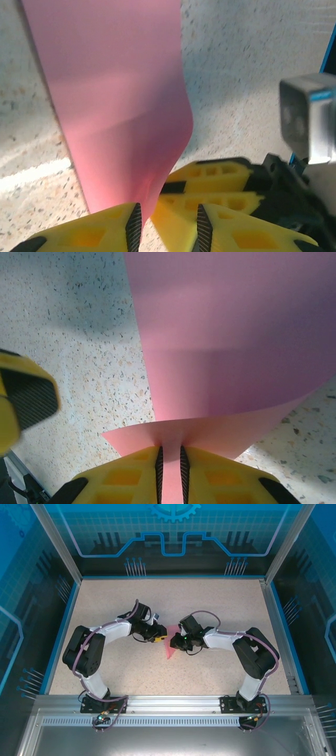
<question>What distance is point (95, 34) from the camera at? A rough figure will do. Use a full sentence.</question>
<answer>The distance between the lens and point (95, 34) is 11 cm.</answer>
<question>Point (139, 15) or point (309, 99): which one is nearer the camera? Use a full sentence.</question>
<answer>Of point (139, 15) and point (309, 99), the lower depth value goes to point (309, 99).</answer>
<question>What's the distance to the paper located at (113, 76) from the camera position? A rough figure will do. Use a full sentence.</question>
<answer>The camera sees the paper located at (113, 76) at a depth of 13 cm.</answer>
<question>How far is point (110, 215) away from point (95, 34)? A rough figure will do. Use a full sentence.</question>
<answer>Taking depth into account, point (110, 215) and point (95, 34) are 9 cm apart.</answer>
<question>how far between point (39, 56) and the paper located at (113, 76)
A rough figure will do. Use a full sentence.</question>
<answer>distance from point (39, 56) to the paper located at (113, 76) is roughly 4 cm</answer>
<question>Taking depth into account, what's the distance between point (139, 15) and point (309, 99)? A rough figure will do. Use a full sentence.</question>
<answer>From point (139, 15) to point (309, 99) it is 10 cm.</answer>
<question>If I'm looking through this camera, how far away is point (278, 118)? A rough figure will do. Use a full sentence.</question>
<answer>The depth of point (278, 118) is 40 cm.</answer>
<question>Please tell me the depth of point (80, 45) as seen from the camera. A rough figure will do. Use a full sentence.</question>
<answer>From the viewpoint of this photo, point (80, 45) is 11 cm away.</answer>
